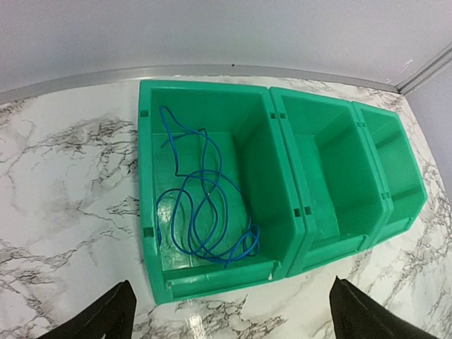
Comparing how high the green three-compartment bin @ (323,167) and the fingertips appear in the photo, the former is higher.
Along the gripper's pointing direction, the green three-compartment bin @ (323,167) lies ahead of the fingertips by 22.0 cm.
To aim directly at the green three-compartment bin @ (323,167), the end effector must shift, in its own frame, down.
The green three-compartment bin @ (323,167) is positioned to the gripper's right.
